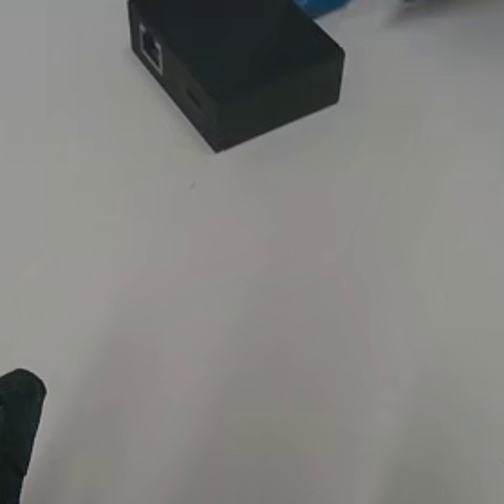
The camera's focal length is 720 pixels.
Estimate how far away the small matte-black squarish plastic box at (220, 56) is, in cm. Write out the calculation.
Physical span: about 4.9 cm
Edges: (159, 82), (309, 20)
Apparent span = sqrt((309 - 159)^2 + (82 - 20)^2) = 162 px
Depth = focal length * physical span / apparent span = 720 * 4.9 / 162 = 21.8 cm
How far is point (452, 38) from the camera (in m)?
0.230
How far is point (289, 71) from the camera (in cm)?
20.1
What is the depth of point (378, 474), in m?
0.151
